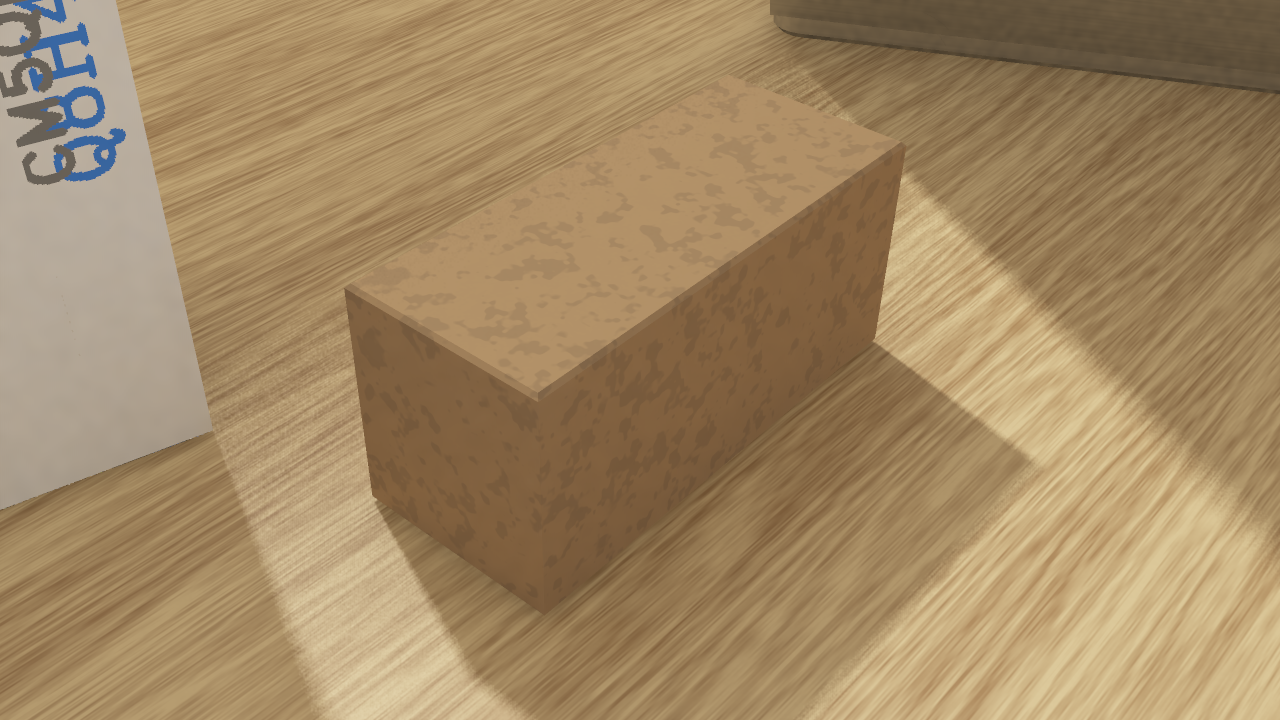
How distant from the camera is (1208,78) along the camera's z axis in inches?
14.72

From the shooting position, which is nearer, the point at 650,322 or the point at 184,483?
the point at 650,322

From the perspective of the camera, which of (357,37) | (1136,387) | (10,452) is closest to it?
(10,452)

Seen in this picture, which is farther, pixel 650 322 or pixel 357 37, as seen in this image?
pixel 357 37

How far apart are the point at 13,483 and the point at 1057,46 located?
0.286 metres

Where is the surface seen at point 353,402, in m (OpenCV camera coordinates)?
(-0.055, 0.008, 0.263)

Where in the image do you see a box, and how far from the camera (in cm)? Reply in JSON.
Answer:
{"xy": [620, 330], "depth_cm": 20.5}

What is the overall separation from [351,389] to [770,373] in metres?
0.082

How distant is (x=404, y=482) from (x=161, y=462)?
0.165ft

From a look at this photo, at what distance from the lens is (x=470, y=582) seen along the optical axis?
0.227 meters

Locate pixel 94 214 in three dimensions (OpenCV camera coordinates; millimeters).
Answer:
(-87, -23, 218)

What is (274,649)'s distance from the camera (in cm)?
21.5

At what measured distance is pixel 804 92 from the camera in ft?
1.208

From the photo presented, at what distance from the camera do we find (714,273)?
21.8 cm

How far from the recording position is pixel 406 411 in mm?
219

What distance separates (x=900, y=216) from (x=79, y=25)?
0.615ft

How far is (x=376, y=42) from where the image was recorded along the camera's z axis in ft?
1.267

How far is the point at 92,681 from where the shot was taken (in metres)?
0.209
